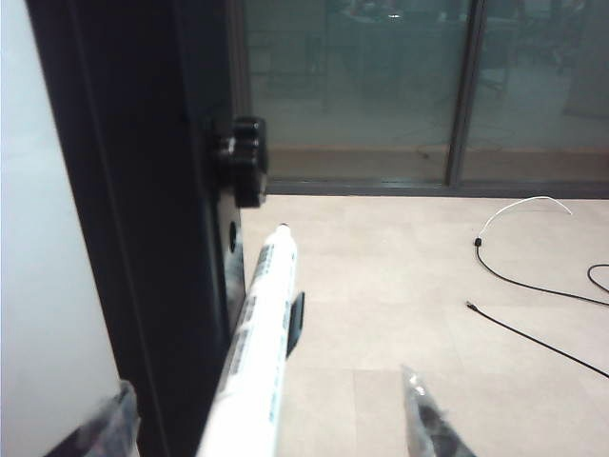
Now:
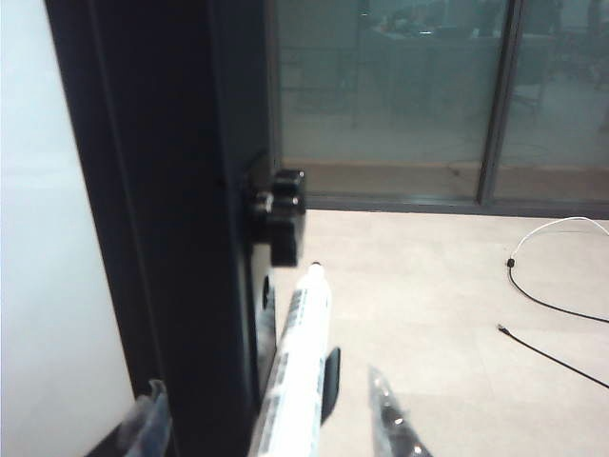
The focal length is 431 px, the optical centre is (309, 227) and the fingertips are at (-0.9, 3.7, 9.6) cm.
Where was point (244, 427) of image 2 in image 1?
[216, 358]
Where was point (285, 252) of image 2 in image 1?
[248, 192]
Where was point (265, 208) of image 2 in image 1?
[227, 150]
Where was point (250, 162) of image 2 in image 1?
[213, 107]
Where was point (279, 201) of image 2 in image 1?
[241, 143]
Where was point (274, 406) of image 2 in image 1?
[243, 337]
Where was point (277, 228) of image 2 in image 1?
[239, 168]
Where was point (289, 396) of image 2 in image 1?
[257, 330]
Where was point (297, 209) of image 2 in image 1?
[258, 152]
